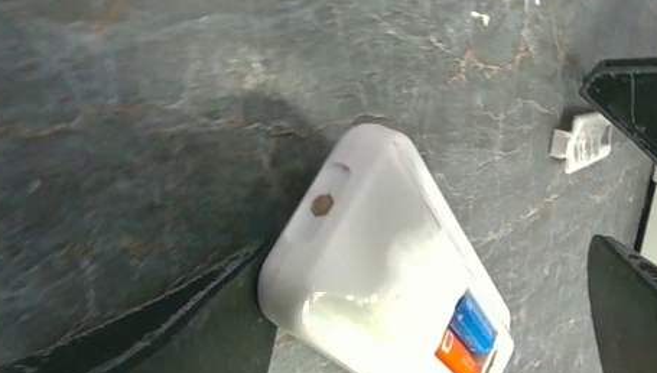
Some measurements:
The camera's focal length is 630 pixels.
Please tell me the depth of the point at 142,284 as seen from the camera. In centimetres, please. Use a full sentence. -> As far as I can tell, the point at 142,284 is 13.7 centimetres from the camera.
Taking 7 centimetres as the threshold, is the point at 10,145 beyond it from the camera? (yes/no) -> yes
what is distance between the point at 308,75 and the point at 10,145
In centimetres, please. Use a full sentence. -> The segment joining the point at 308,75 and the point at 10,145 has a length of 6.3 centimetres.
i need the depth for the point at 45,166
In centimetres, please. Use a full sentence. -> The z-distance from the camera to the point at 45,166 is 11.8 centimetres.
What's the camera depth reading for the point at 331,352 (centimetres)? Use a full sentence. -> Looking through the camera, the point at 331,352 is about 13.4 centimetres away.
